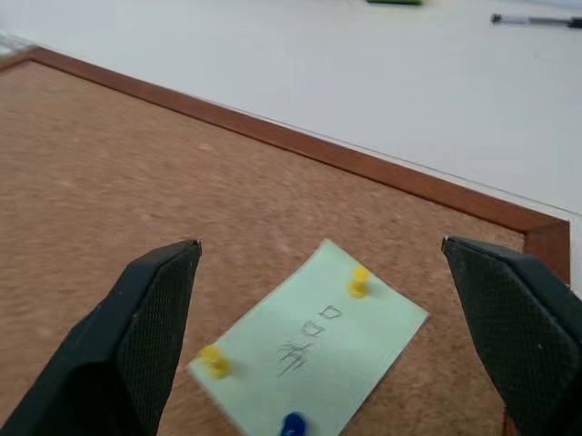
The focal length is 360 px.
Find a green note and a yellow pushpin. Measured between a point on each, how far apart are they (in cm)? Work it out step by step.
Green note: pixel (310, 351), depth ≈ 12.5 cm
Yellow pushpin: pixel (358, 285), depth ≈ 14.2 cm
Gap in the image plane ≈ 2.9 cm
Depth gap = 14.2 - 12.5 = 1.7 cm
Straight-line distance = sqrt(gap in the image plane^2 + depth gap^2) = sqrt(2.9^2 + 1.7^2) = 3.4 cm
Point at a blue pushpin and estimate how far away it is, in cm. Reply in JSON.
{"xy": [297, 421], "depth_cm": 10.6}
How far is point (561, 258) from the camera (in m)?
0.154
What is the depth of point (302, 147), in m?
0.204
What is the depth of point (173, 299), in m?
0.079
